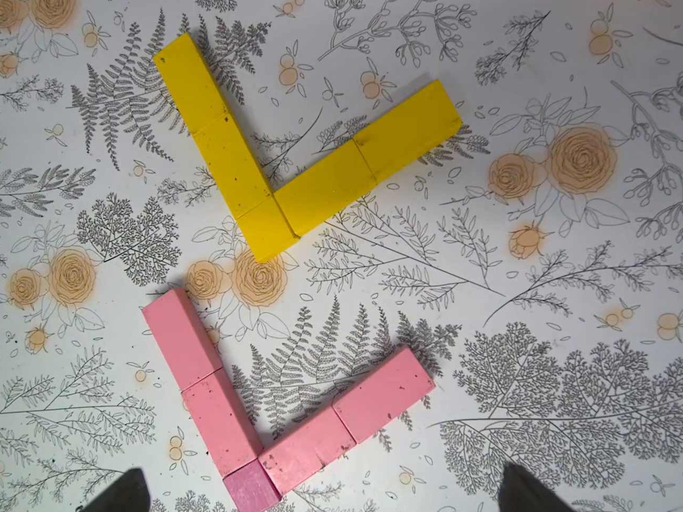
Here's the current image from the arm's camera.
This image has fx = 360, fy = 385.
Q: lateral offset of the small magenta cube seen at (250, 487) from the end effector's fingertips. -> 49 millimetres left
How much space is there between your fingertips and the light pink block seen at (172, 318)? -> about 185 millimetres
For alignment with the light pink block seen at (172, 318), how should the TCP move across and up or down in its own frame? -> 104 millimetres left, 41 millimetres down
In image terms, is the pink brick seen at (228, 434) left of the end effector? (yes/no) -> yes
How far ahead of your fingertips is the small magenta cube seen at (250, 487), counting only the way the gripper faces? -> about 94 millimetres
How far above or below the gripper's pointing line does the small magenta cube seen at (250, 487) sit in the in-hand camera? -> 132 millimetres down
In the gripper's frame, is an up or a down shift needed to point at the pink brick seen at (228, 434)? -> down
